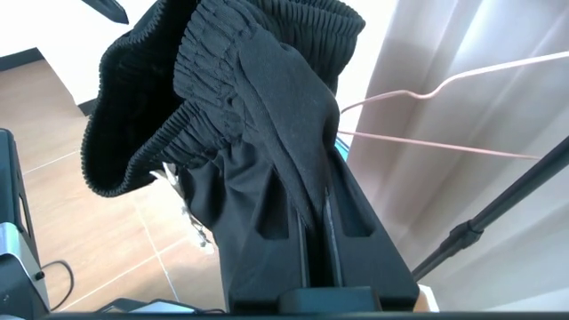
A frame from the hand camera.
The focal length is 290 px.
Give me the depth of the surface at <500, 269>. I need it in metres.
0.778 m
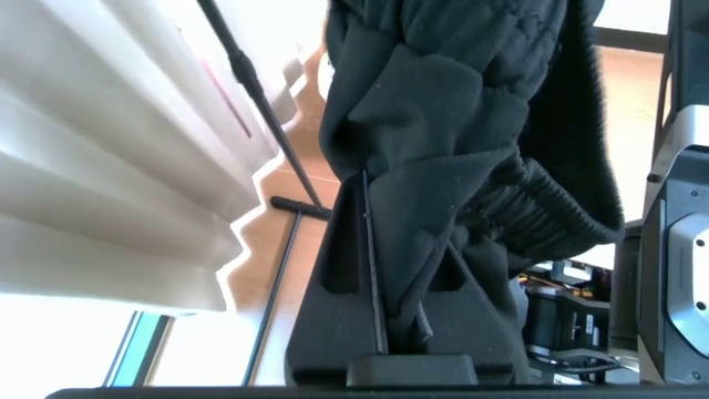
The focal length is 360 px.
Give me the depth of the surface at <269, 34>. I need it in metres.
1.179 m
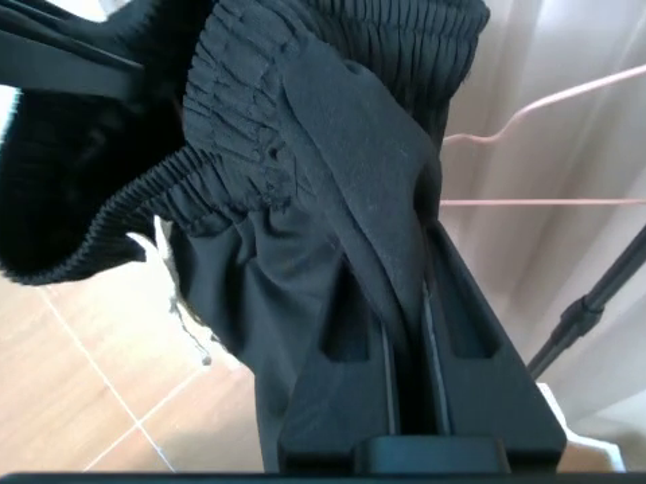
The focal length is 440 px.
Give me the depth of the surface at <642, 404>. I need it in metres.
0.852 m
